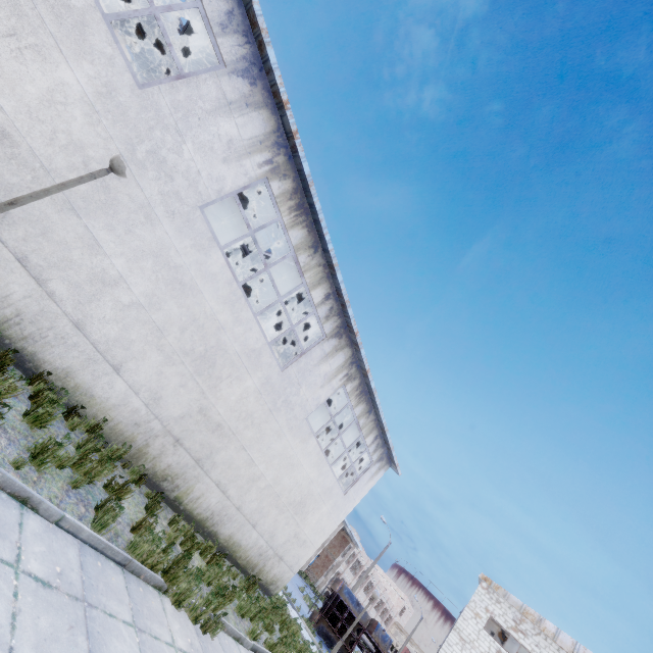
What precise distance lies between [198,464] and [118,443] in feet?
8.05

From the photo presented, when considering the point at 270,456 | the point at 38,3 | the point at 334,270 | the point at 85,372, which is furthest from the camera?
the point at 270,456

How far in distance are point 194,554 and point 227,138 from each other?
1036 cm

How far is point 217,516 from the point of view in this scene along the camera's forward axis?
428 inches

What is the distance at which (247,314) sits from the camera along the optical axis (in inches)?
376

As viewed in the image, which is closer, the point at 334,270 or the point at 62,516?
the point at 62,516

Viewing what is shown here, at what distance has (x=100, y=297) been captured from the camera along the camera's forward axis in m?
7.19

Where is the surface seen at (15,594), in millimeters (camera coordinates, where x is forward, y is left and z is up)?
(3119, 2968, -2559)

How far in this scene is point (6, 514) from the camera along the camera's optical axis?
12.1 ft

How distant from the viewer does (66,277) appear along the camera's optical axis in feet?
22.1

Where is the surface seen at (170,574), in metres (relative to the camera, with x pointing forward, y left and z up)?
(5.76, 2.74, -4.38)

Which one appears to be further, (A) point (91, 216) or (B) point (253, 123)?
(B) point (253, 123)

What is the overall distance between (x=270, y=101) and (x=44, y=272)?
21.5ft

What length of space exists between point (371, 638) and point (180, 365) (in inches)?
852

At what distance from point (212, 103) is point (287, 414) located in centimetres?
931

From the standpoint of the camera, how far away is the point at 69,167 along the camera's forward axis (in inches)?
249

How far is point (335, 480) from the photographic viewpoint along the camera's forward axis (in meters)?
14.4

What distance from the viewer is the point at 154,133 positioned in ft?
23.0

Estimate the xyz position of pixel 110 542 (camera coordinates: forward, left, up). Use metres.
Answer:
(5.32, 3.52, -3.52)

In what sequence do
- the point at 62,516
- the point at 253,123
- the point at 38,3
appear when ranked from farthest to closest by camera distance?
the point at 253,123 → the point at 38,3 → the point at 62,516

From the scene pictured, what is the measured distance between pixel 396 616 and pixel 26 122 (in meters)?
92.2

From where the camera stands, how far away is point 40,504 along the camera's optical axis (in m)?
4.17

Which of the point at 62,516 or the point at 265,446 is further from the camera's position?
the point at 265,446
